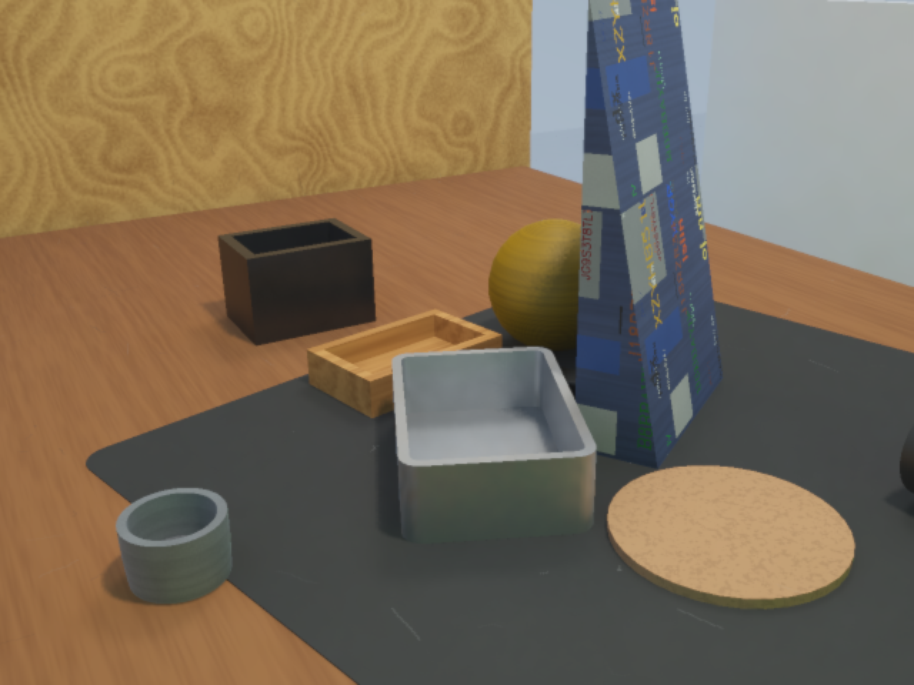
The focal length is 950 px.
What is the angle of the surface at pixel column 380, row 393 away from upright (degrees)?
0°

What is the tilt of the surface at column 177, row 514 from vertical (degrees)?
1°

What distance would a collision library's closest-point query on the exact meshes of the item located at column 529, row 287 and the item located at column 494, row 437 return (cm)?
4.5 cm

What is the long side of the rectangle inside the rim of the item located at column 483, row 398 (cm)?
9.5 cm

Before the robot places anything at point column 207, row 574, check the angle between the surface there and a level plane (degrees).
87°

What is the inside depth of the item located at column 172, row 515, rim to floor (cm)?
1.7 cm

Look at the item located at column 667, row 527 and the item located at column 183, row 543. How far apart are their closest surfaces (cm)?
13.6 cm

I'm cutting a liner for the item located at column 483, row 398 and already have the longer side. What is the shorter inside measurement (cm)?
6.4 cm

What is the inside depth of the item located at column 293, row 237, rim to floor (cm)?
4.4 cm

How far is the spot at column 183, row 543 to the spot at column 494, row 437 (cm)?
15.0 cm

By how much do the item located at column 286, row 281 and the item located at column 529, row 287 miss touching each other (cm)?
7.5 cm

